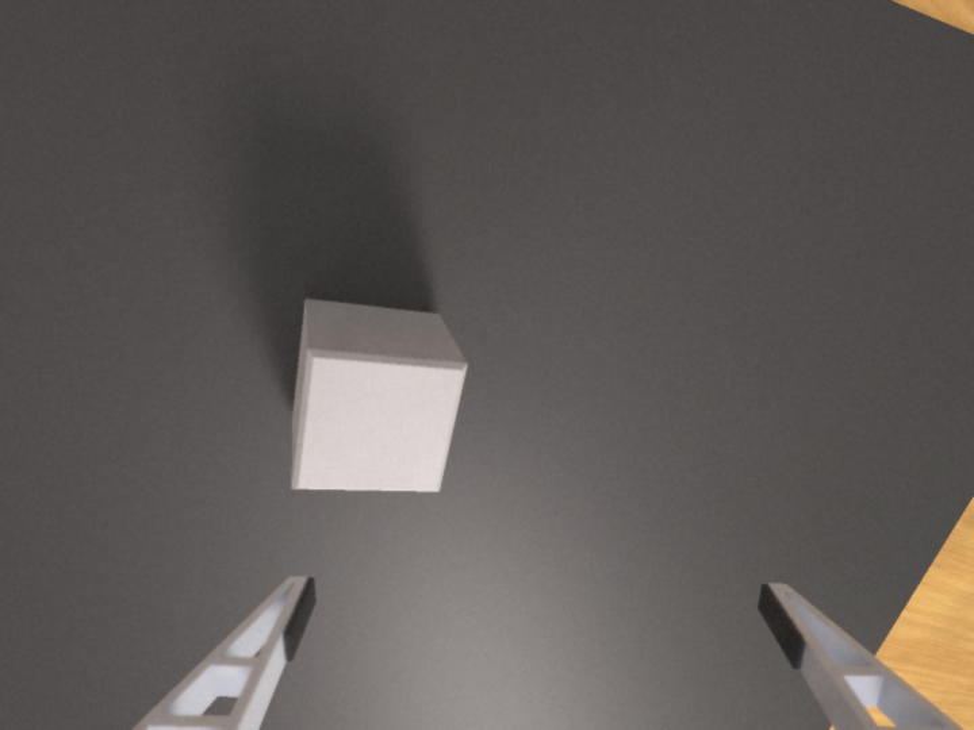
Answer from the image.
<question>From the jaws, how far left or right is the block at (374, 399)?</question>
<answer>left 3.5 centimetres</answer>
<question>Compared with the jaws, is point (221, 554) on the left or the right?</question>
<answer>left</answer>
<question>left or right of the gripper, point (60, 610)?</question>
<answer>left</answer>
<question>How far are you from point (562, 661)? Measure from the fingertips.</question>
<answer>16.3 centimetres</answer>
